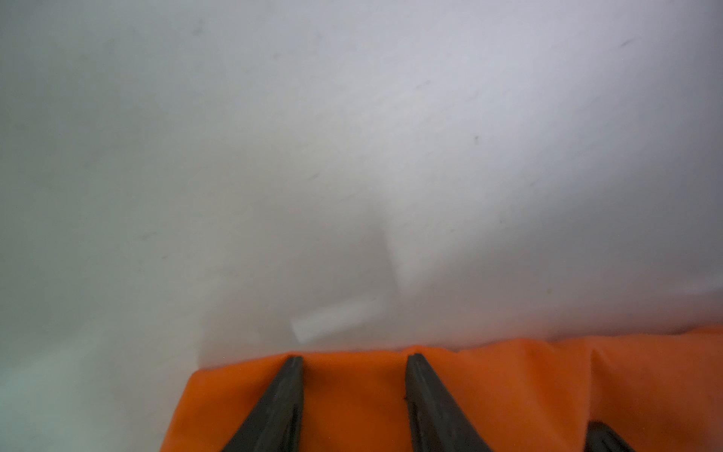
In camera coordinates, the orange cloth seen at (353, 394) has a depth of 4 in.
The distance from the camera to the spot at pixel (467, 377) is 4 in.
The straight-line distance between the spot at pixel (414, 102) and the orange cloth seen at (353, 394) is 4 in.
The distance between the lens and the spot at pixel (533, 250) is 4 in.
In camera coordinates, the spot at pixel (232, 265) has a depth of 3 in.
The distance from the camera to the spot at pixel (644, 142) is 3 in.
